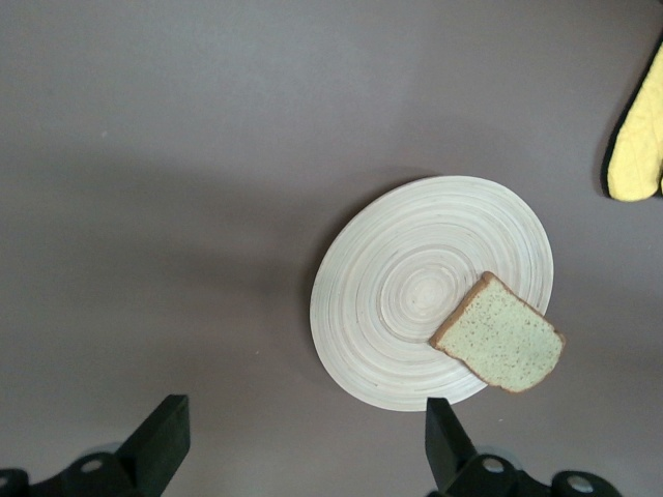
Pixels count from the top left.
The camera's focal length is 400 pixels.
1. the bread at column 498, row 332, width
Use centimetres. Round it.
The bread at column 498, row 332: about 14cm.
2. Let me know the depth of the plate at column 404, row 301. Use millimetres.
Its depth is about 489mm.
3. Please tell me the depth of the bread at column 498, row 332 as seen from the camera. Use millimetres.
About 488mm from the camera.
